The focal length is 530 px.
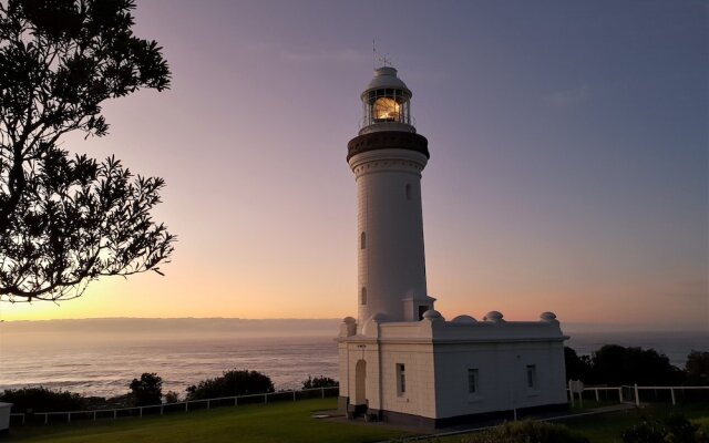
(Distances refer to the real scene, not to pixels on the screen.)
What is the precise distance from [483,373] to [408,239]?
18.9 ft

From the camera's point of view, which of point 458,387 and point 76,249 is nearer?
point 76,249

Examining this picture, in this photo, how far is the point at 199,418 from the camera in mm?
21406

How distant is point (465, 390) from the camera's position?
17281 millimetres

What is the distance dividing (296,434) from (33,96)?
455 inches

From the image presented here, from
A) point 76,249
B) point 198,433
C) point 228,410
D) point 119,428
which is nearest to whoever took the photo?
point 76,249

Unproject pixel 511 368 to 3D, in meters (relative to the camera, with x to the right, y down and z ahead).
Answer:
(5.51, 5.16, 18.48)

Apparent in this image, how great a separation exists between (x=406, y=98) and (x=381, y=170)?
354 centimetres

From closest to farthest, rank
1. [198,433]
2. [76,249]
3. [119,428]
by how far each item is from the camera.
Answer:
[76,249] < [198,433] < [119,428]

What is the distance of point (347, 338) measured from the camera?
67.5ft

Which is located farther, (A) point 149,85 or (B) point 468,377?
(B) point 468,377

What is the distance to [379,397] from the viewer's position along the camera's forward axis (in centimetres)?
1872

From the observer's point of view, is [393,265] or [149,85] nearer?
[149,85]

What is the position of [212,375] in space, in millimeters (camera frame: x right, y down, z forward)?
(-21210, 23026, 78312)

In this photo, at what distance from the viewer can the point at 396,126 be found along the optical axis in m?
21.3

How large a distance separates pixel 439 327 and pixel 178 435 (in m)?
8.69

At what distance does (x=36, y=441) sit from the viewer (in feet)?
59.1

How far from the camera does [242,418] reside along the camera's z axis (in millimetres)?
19734

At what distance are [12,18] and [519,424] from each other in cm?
1112

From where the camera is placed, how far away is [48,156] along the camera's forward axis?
8086mm

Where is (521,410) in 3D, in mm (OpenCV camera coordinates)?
(5858, 6637, 18469)

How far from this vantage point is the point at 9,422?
2092 centimetres

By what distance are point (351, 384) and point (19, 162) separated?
1480 centimetres
